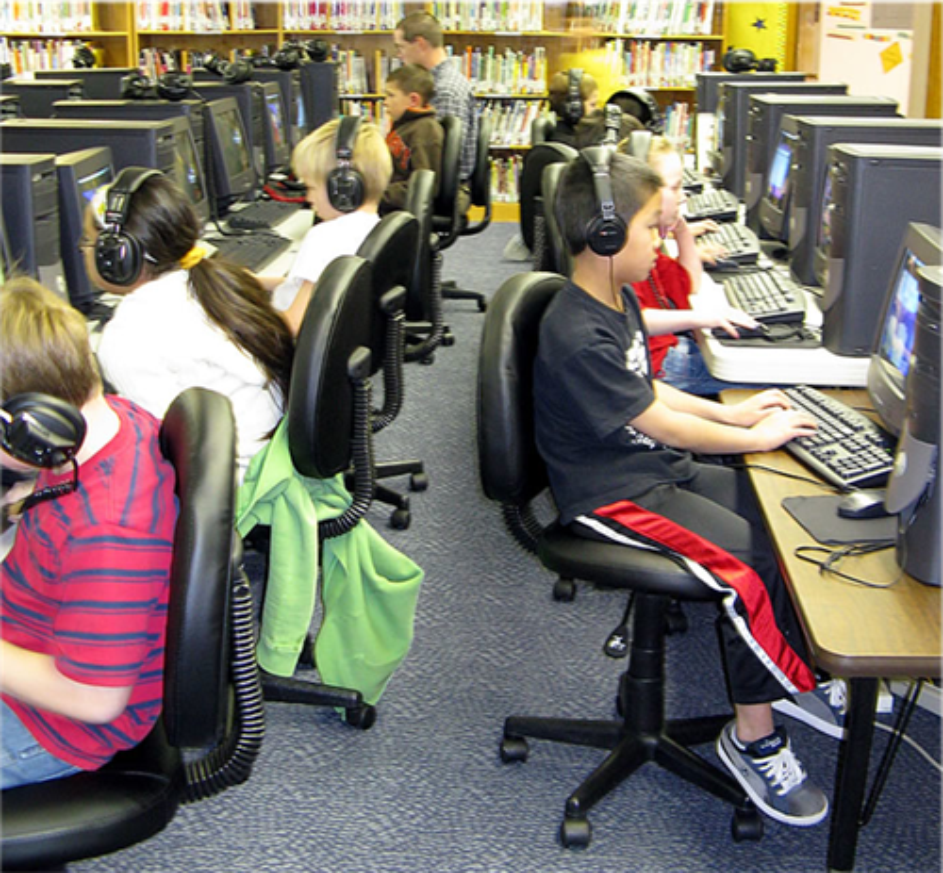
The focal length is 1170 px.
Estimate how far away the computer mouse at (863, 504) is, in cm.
155.6
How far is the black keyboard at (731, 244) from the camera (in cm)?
323.0
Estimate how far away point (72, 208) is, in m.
2.660
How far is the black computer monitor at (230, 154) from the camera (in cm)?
388.9
